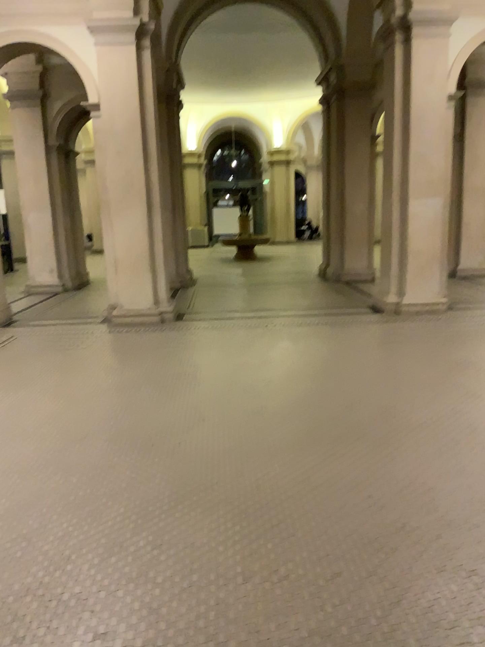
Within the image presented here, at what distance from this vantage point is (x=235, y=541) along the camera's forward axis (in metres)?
2.63

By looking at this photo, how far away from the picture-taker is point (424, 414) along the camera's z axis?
4.21m

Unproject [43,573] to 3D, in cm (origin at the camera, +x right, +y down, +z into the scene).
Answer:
(-90, 117, 243)

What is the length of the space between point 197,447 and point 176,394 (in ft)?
3.61

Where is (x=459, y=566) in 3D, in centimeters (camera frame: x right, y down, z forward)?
(98, 112, 241)

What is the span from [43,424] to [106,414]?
0.49m

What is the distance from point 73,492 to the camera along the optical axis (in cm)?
315

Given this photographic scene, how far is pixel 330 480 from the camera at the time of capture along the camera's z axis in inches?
127

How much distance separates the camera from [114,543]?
8.67 ft

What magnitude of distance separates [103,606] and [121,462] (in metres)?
1.35

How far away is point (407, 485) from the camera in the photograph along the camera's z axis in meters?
3.13

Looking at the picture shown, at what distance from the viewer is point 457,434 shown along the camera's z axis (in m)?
3.82

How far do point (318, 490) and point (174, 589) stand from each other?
1091 mm

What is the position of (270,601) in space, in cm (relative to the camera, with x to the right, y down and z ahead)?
(12, 118, 222)

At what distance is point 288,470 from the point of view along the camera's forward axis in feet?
11.0

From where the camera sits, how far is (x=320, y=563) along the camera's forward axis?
2445 mm
